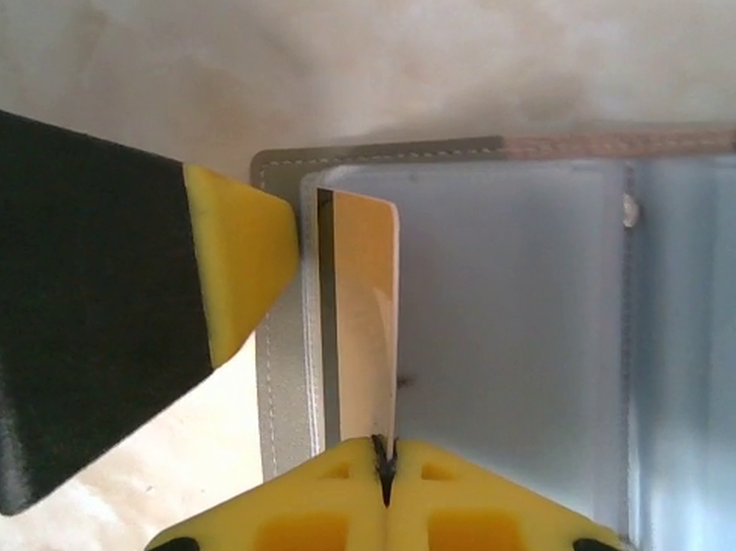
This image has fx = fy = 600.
Who's farther from the camera here, the spot at pixel [58, 252] or the spot at pixel [70, 115]?
the spot at pixel [70, 115]
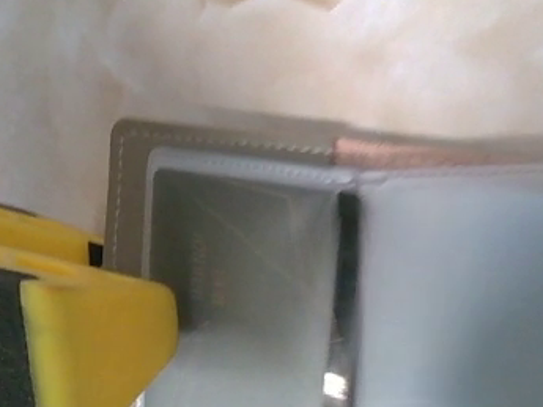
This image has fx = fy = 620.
Who's farther from the camera here, the spot at pixel [241, 285] or the spot at pixel [539, 216]?
the spot at pixel [241, 285]
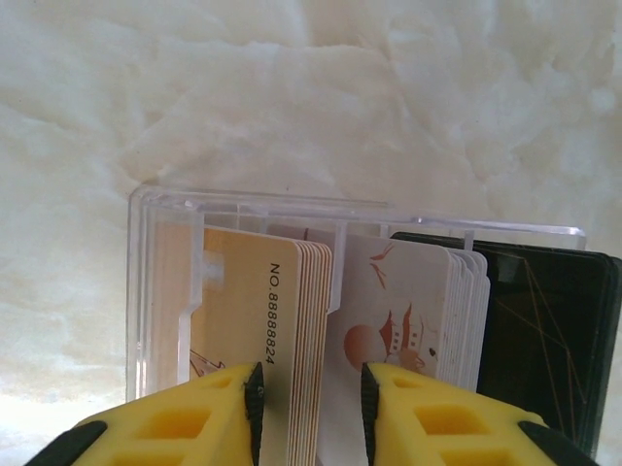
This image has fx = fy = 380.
Who's farther from the camera here, the spot at pixel [362, 331] or the spot at pixel [137, 365]?
the spot at pixel [137, 365]
